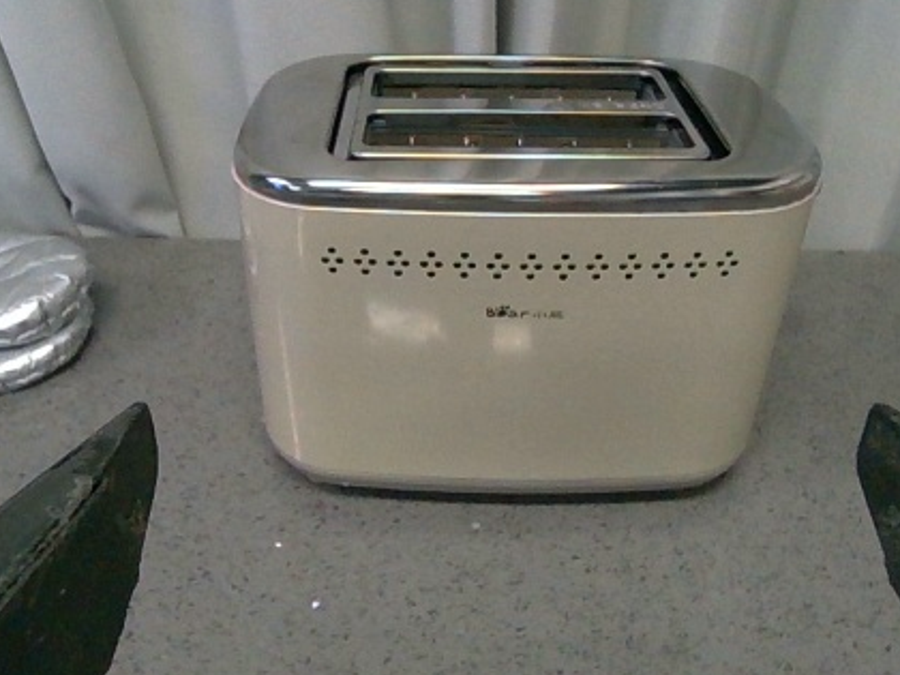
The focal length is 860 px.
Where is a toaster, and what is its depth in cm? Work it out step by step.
Pixel: (521, 262)
Edge pixels: (247, 274), (791, 274)
Span in pixels = 791 - 247 = 544 px
True span: about 23.0 cm
Distance = focal length * true span / span in pixels = 860 * 23.0 / 544 = 36.4 cm
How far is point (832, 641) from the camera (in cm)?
36.0
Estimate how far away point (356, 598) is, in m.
0.38
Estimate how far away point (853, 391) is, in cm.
49.7
